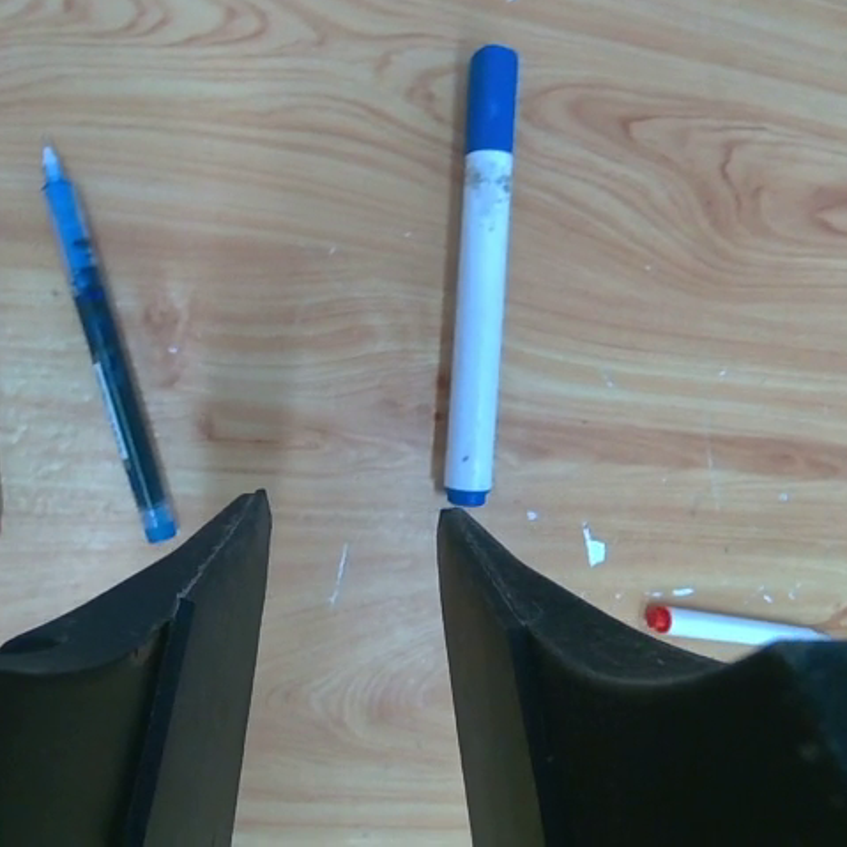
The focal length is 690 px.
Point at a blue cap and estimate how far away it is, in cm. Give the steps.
Location: (494, 68)
Endpoints: (489, 148), (494, 44)
Span in pixels = sqrt((494 - 489)**2 + (148 - 44)**2) = 104 px
Real span ~ 3.1 cm
Distance from the camera = focal length * real span / span in pixels = 690 * 3.1 / 104 = 20.6 cm
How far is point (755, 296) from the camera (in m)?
0.252
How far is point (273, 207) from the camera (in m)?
0.216
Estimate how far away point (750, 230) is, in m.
0.248
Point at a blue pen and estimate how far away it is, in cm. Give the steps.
Location: (121, 396)
Endpoints: (45, 147), (164, 540)
Span in pixels = sqrt((164 - 45)**2 + (540 - 147)**2) = 411 px
Real span ~ 12.1 cm
Distance from the camera = focal length * real span / span in pixels = 690 * 12.1 / 411 = 20.3 cm
